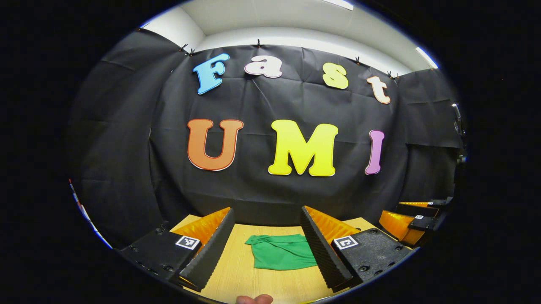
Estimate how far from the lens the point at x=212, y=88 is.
64.3 centimetres
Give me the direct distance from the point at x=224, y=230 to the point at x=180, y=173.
66.0 centimetres
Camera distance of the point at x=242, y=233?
53.7 centimetres
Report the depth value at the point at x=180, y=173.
59.9 centimetres
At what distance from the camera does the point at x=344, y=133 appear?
63.1 centimetres
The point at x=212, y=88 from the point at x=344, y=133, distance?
79.0 centimetres
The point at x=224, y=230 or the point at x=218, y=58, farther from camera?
The point at x=218, y=58
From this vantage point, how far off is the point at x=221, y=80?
64.1 centimetres
